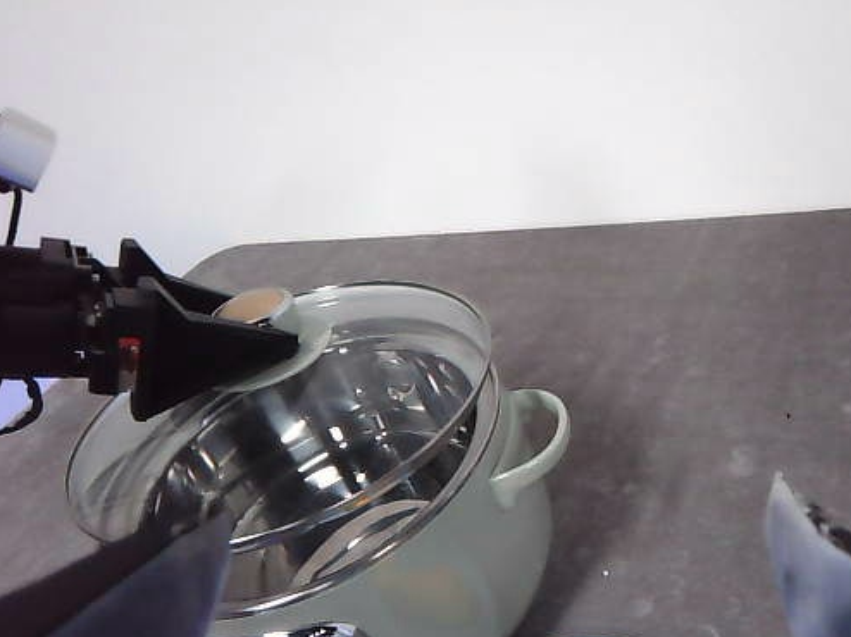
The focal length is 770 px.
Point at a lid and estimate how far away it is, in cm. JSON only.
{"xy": [286, 450], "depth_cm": 51.8}
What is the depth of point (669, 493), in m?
0.519
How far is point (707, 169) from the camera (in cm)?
76.5
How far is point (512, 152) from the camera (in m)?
0.833
